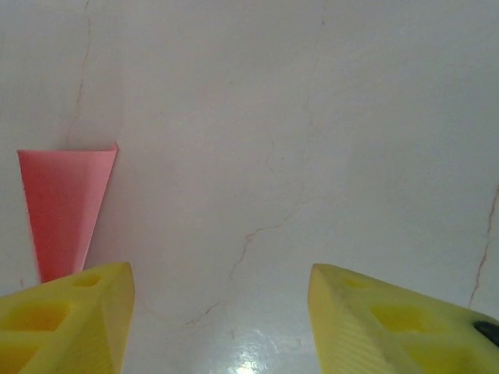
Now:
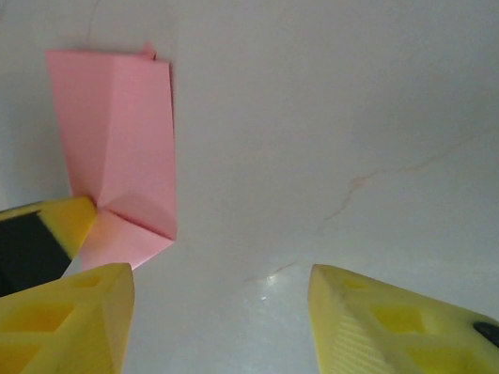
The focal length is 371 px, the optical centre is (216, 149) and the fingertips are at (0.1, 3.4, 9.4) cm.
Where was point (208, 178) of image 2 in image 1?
[153, 246]
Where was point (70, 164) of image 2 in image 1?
[39, 248]
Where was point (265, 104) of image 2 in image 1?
[188, 189]
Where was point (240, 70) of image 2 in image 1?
[171, 167]
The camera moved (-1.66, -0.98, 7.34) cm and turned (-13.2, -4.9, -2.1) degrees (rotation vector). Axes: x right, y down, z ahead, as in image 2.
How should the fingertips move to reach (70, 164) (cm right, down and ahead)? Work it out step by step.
In image 1: (39, 248)
Lens distortion: too large to triangulate
Estimated depth ≈ 26.9 cm
Right of the camera = (x − centre x) × depth ÷ focal length = (70 − 216) × 26.9 ÷ 371 = -10.6 cm
Down from the camera = (y − centre y) × depth ÷ focal length = (164 − 149) × 26.9 ÷ 371 = 1.1 cm
From the fingertips = (right, down, depth) − fingertips = (-10.6, 1.1, 26.9) − (0.1, 3.4, 9.4) = (-10.7, -2.3, 17.5) cm
Between the fingers? no
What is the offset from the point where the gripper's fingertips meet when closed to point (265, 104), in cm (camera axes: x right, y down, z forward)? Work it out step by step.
In image 1: (188, 189)
Lens distortion: small
Without the rotation = (188, 189) rotated by (13.2, 4.9, 2.1) degrees = (220, 103)
Disparity in x = 220 − 265 = -45 px
Pixels from centre = 220 − 216 = 4 px
Depth = (focal length × move right − pixels from centre × move ahead) ÷ disparity = (371 × (-1.66) − 4 × 7.34) ÷ (-45) = (-615.86 − 29.36) ÷ (-45) = -645.22 ÷ (-45) = 14.3 cm
Right of the camera = (x − centre x) × depth ÷ focal length = (265 − 216) × 14.3 ÷ 371 = 1.9 cm
Down from the camera = (y − centre y) × depth ÷ focal length = (104 − 149) × 14.3 ÷ 371 = -1.7 cm
From the fingertips = (right, down, depth) − fingertips = (1.9, -1.7, 14.3) − (0.1, 3.4, 9.4) = (1.8, -5.1, 4.9) cm
Between the fingers? no
